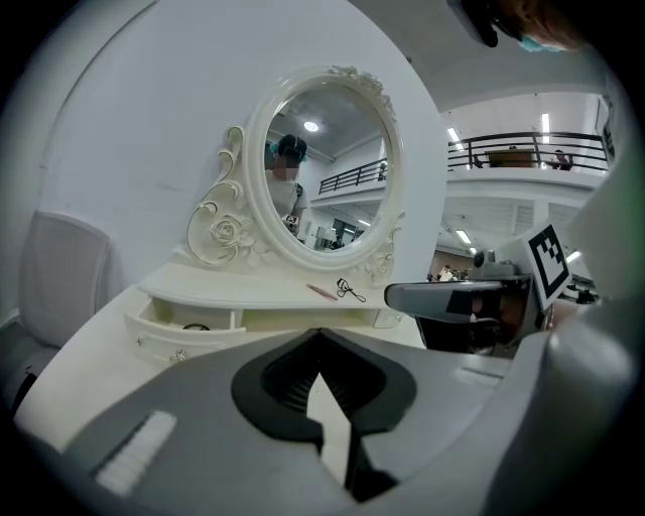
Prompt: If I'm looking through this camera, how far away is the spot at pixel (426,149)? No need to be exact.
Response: The camera is 23 in from the spot at pixel (426,149).

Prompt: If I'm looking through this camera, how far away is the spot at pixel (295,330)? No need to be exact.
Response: The camera is 13 in from the spot at pixel (295,330).

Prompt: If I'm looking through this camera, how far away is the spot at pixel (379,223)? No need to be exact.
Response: The camera is 20 in from the spot at pixel (379,223).

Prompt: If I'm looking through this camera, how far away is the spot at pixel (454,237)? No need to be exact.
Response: The camera is 139 in from the spot at pixel (454,237).

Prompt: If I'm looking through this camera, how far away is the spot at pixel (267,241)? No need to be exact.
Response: The camera is 14 in from the spot at pixel (267,241).

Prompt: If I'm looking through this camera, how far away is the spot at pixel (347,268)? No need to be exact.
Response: The camera is 18 in from the spot at pixel (347,268).

